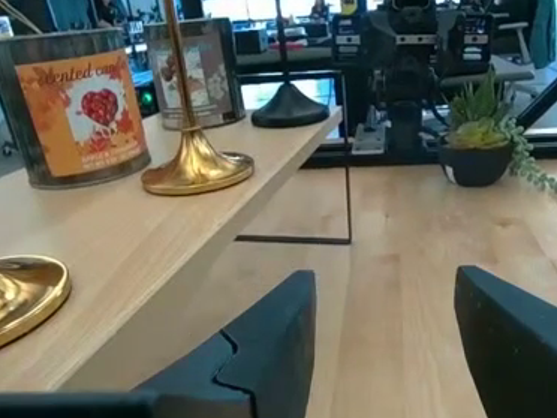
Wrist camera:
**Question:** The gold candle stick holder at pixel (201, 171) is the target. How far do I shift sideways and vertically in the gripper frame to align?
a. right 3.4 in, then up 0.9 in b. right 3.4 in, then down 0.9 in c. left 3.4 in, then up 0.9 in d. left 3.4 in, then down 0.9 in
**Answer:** d. left 3.4 in, then down 0.9 in

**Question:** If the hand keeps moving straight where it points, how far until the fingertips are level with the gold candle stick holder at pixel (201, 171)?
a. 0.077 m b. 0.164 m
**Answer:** b. 0.164 m

